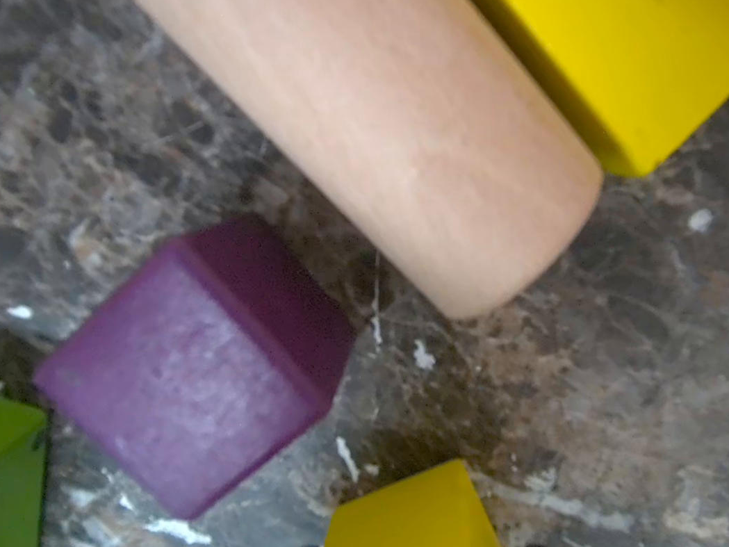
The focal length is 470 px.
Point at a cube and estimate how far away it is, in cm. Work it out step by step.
Position in the image: (196, 374)
Endpoints: (127, 281), (286, 444)
Size in pixels = √((286 − 127)² + (444 − 281)²) = 228 px
Real size ≈ 2.8 cm
Depth = focal length × real size / size in pixels = 470 × 2.8 / 228 = 5.8 cm
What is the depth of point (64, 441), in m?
0.098
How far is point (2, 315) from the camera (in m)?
0.091
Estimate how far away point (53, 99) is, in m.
0.080
